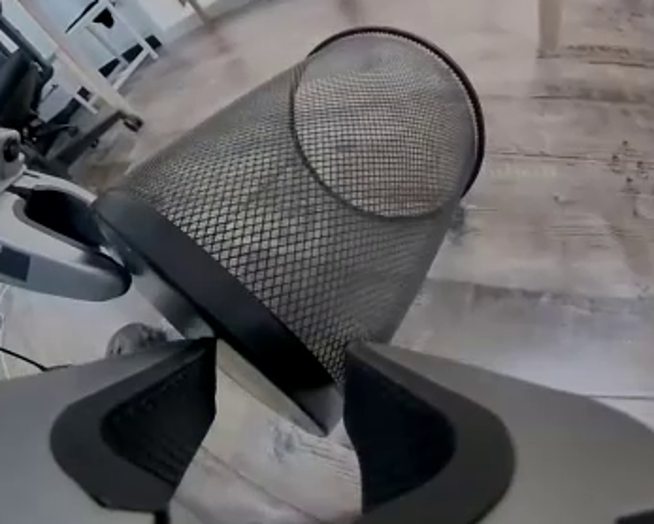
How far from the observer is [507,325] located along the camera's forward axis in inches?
11.64

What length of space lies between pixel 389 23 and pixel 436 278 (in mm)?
592

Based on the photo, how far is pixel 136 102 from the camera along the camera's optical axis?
94.8 cm

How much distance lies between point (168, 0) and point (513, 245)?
1980 millimetres

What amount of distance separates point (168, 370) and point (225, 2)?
1559 millimetres

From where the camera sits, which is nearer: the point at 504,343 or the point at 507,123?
the point at 504,343

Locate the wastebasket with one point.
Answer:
(317, 204)

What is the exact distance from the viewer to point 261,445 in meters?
0.341

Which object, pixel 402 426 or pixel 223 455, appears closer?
pixel 402 426

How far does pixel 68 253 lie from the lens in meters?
0.121

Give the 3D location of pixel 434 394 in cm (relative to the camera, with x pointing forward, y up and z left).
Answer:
(6.7, -3.2, -2.6)

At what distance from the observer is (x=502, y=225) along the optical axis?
32.8 centimetres

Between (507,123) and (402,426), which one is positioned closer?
(402,426)

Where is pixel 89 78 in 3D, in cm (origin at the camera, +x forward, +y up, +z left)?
(64.3, 61.4, 81.3)

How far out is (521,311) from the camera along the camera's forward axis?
294 mm

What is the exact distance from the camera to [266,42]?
2.278ft

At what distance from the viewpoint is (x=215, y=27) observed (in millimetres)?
942

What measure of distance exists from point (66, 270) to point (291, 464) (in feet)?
1.086
